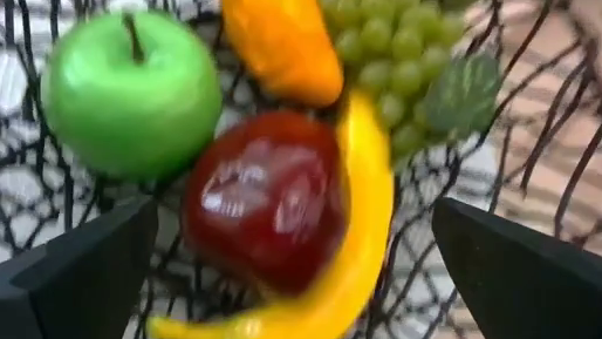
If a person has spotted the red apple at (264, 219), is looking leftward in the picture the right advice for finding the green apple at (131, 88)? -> yes
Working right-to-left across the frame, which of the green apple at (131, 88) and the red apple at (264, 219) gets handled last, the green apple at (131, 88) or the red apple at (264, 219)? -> the green apple
